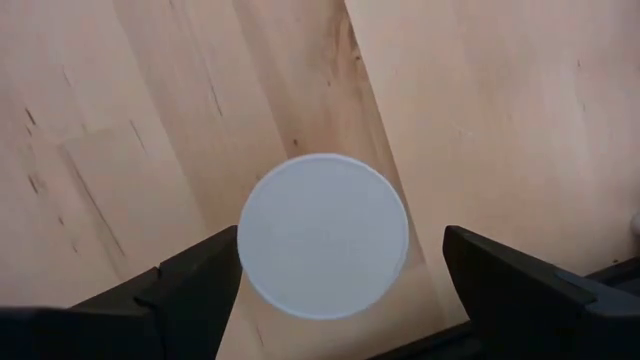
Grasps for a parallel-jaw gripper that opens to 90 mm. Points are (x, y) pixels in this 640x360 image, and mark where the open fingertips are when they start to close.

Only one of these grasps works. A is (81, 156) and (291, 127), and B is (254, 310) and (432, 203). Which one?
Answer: B

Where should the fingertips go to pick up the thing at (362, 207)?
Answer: [[227, 249], [407, 182]]

